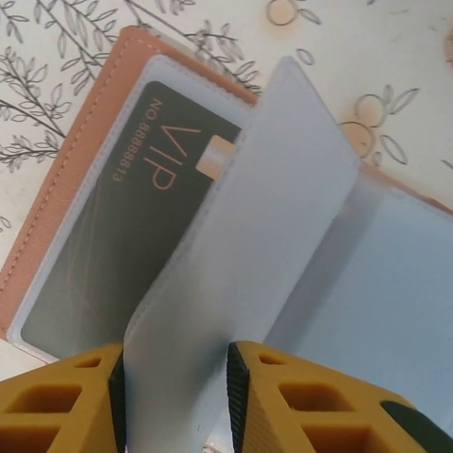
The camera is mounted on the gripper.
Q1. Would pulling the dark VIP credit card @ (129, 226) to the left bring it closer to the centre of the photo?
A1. No.

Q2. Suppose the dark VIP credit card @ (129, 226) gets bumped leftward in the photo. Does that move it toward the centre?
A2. No.

